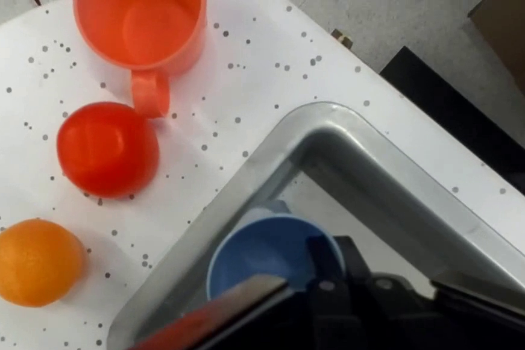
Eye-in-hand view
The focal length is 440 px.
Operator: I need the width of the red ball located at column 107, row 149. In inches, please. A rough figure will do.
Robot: 2 in
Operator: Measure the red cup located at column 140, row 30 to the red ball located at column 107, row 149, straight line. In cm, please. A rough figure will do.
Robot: 7 cm
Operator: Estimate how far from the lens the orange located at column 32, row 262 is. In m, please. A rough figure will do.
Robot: 0.20 m
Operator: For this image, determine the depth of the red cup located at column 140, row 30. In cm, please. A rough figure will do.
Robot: 22 cm
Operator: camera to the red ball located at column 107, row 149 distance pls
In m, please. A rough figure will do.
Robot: 0.20 m
